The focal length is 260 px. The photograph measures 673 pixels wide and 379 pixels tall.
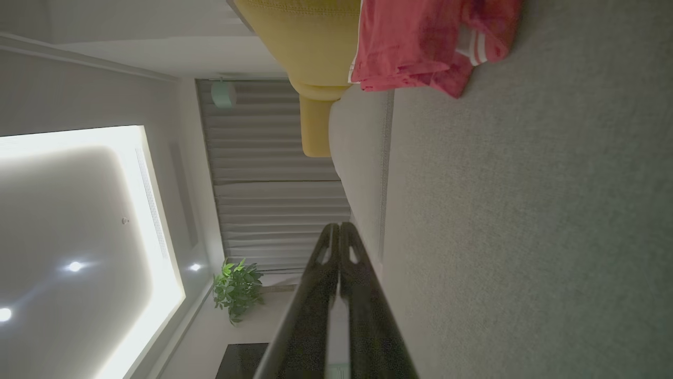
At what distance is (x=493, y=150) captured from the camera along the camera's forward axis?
16.5 centimetres

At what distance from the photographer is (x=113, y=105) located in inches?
95.53

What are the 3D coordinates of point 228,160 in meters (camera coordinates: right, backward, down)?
(-1.613, -3.841, -0.744)

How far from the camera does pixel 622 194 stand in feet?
0.323

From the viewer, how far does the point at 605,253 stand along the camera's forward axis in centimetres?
10.6

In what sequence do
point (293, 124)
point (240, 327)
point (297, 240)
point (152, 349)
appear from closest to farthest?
1. point (152, 349)
2. point (240, 327)
3. point (293, 124)
4. point (297, 240)

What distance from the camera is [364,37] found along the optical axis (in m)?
0.231

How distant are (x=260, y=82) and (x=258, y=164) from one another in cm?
113.9

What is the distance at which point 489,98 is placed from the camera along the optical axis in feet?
0.546

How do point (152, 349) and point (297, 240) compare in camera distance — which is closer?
point (152, 349)

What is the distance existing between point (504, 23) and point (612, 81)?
0.061 metres

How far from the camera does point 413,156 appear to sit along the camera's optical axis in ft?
0.959

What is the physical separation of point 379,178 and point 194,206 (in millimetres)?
3997

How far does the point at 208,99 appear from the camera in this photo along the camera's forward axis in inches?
139.90

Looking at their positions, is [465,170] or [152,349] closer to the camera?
[465,170]

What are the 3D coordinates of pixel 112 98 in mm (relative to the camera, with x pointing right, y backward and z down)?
(-2158, -2402, -1083)

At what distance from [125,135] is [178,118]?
1.203 metres
